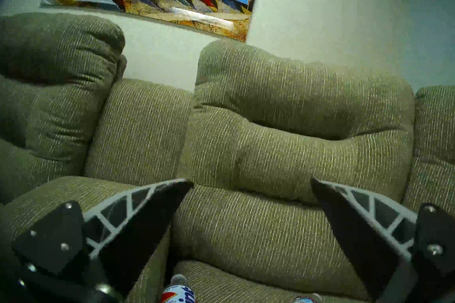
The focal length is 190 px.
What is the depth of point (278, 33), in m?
1.02
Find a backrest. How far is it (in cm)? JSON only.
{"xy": [274, 122], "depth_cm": 58.3}
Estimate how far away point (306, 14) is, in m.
1.04
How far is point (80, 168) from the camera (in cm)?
51.4
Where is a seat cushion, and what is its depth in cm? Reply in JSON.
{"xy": [230, 301], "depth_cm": 34.8}
